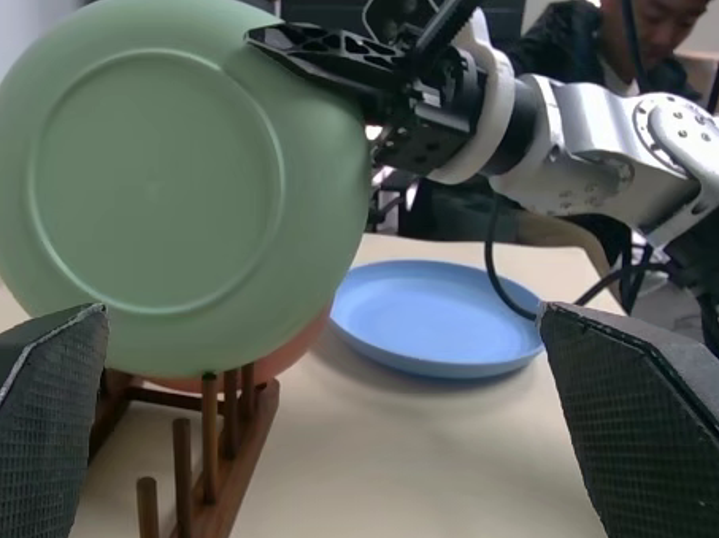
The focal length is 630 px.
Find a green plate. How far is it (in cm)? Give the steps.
Location: (169, 180)
Edges: (39, 40), (298, 330)
Size in pixels = sqrt((298 - 39)^2 + (330 - 40)^2) = 389 px
Actual size ≈ 17.0 cm
Distance from the camera = focal length * actual size / size in pixels = 630 * 17.0 / 389 = 27.5 cm
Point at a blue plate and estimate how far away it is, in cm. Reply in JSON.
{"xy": [422, 318], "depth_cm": 55.8}
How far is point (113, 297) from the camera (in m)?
0.28
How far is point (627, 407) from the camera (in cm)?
7.8
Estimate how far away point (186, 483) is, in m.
0.29
